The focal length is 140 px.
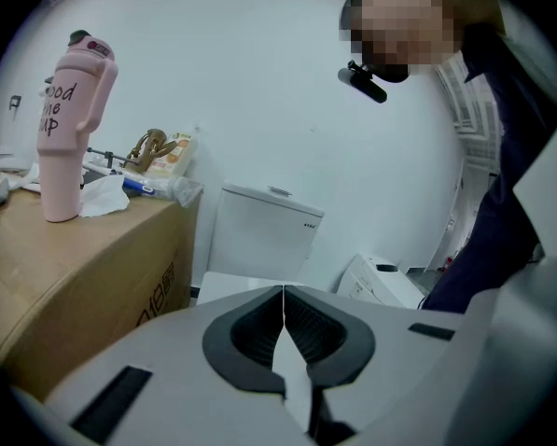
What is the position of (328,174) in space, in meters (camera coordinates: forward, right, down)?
(0.665, 0.254, -0.244)

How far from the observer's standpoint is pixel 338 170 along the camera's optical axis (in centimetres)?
66.9

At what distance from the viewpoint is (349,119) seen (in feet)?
1.951

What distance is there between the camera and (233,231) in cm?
43.0

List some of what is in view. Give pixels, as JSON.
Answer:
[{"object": "brown cardboard box", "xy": [79, 271]}]

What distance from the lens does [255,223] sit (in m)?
0.436

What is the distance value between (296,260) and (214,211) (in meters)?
0.408

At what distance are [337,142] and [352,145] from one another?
10.1 centimetres

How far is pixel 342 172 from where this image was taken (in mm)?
679

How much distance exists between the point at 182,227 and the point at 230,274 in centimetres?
23.0

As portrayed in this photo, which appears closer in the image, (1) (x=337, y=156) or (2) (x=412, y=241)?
(1) (x=337, y=156)

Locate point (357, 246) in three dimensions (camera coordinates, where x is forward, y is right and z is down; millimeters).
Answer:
(873, 538, 164)

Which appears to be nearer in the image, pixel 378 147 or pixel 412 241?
pixel 378 147

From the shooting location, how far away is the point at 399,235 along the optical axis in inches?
38.72

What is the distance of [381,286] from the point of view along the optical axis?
61.1 centimetres

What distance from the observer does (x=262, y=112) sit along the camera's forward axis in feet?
1.665

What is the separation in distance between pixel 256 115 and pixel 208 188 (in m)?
0.374

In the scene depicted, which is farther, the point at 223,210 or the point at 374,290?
the point at 374,290
